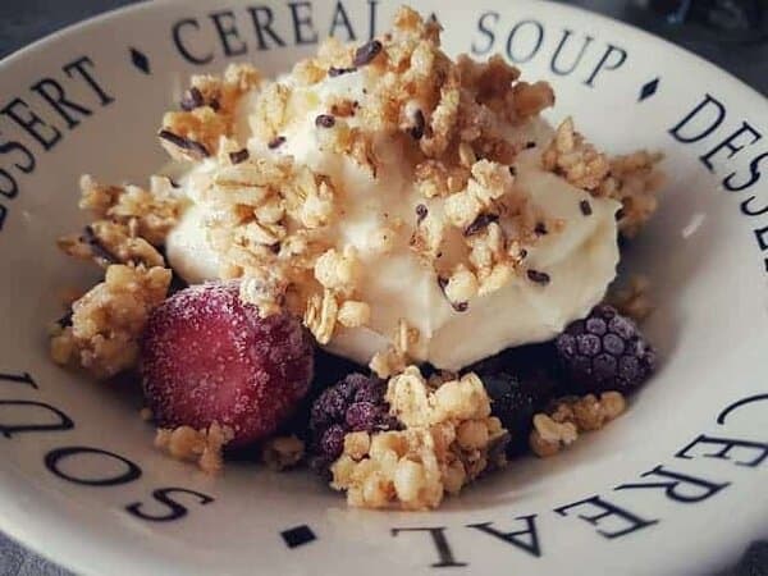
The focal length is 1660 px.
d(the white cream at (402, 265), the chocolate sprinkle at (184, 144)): 5 cm
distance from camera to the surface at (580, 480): 25 cm
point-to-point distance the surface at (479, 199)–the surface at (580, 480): 5 cm
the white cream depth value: 27 cm
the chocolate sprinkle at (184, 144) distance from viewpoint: 29 cm
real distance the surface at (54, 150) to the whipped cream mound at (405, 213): 7 cm
